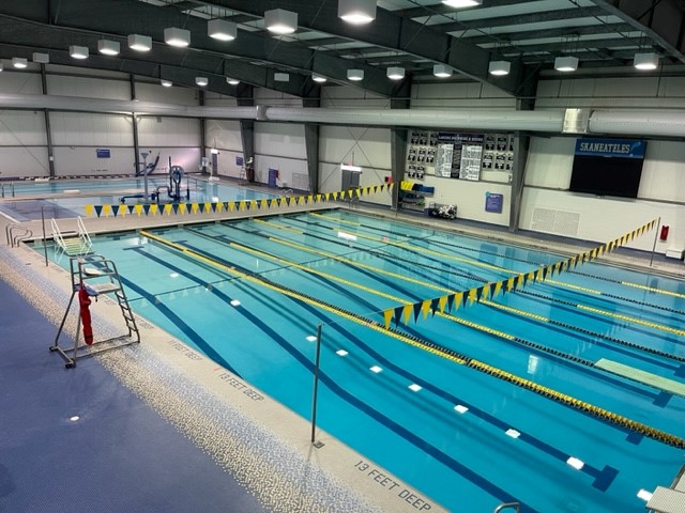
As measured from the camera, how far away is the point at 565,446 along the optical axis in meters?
6.15

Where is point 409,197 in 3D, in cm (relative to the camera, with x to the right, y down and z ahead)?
(305, -271, 2175)

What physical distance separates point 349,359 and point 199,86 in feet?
73.5

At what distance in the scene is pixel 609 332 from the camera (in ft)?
32.0

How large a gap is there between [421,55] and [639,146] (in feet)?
26.0

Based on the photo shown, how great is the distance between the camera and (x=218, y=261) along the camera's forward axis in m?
13.3

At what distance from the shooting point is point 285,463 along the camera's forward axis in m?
4.86

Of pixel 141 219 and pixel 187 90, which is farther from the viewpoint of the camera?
pixel 187 90

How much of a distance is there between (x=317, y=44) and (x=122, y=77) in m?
19.1

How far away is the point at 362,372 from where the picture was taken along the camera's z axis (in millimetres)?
7801

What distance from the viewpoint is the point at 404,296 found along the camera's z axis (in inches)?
447

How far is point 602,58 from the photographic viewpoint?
47.6 feet

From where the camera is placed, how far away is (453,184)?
65.9ft

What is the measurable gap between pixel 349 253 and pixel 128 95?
23.3m

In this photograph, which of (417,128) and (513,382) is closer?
(513,382)

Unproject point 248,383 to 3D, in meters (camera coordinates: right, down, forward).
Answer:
(-1.31, 1.78, 6.68)

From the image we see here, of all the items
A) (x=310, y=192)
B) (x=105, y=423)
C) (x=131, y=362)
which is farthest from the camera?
(x=310, y=192)

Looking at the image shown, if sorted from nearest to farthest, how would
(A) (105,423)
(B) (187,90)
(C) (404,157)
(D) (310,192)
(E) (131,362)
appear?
(A) (105,423), (E) (131,362), (C) (404,157), (D) (310,192), (B) (187,90)

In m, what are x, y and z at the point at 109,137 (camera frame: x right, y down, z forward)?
(-14.61, -7.49, 29.91)

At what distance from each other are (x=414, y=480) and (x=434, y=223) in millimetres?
14532

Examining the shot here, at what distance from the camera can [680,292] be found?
1233cm

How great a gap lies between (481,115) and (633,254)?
21.9ft

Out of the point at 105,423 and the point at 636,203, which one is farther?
the point at 636,203
